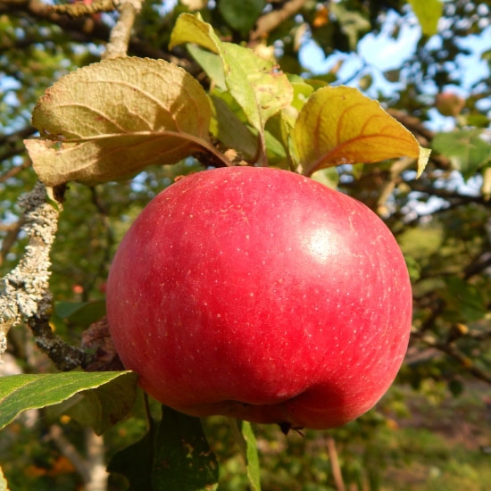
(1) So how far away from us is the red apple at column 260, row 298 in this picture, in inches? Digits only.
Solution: 7.0
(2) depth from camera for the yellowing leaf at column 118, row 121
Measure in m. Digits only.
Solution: 0.207
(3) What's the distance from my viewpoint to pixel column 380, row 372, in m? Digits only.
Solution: 0.197
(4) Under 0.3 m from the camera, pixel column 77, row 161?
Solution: Yes.
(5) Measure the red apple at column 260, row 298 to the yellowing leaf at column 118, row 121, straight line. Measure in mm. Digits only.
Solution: 68
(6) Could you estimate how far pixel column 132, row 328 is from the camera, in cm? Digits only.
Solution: 19.0
